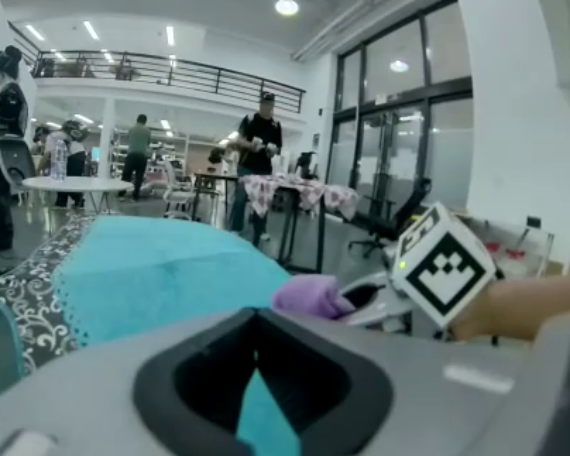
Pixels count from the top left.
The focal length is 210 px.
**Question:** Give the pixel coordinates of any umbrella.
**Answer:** Not in the image

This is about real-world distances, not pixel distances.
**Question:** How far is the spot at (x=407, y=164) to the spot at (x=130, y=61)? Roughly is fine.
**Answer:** 6.8 m

